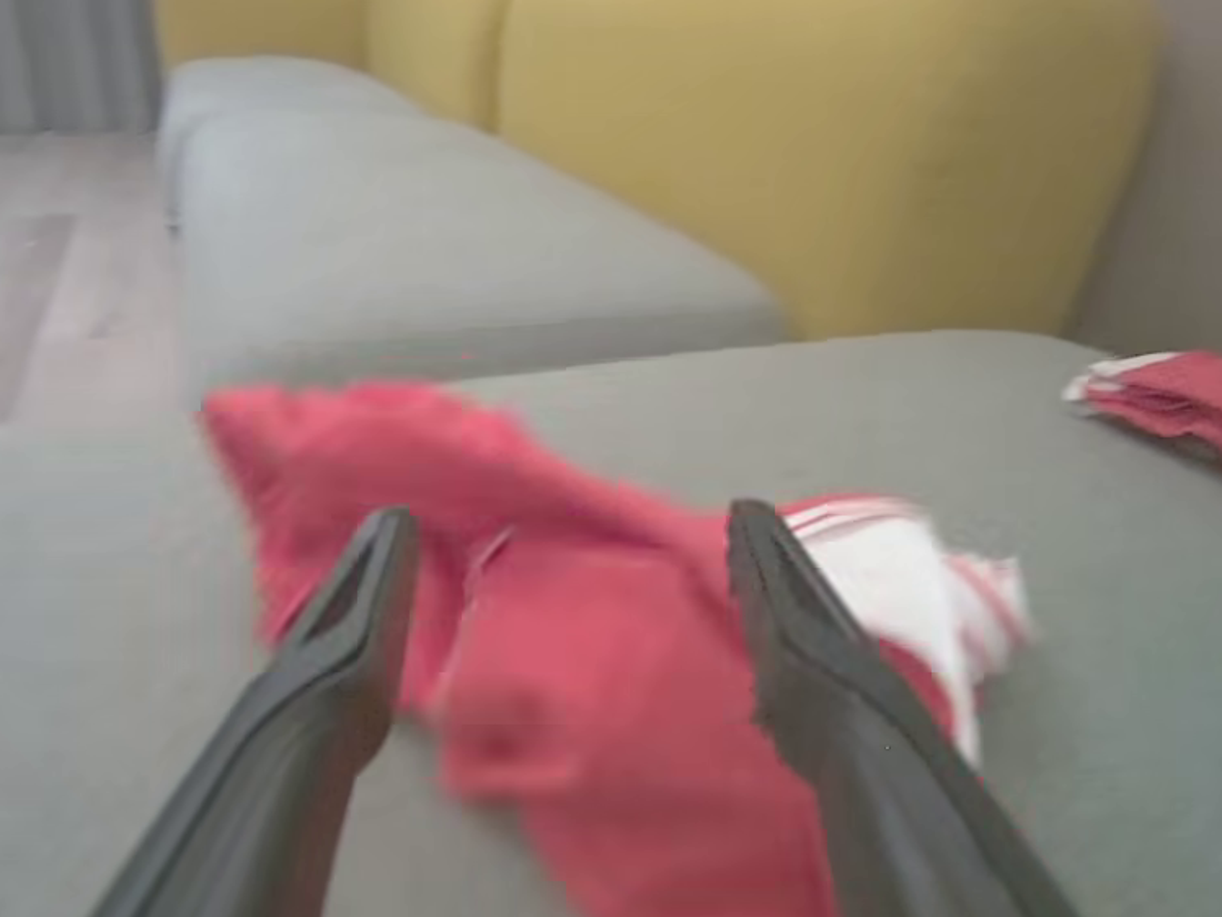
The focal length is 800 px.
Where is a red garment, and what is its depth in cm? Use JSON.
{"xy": [576, 682], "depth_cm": 19.2}
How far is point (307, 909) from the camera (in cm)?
6.7
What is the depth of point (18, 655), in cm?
25.8
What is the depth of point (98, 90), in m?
3.223
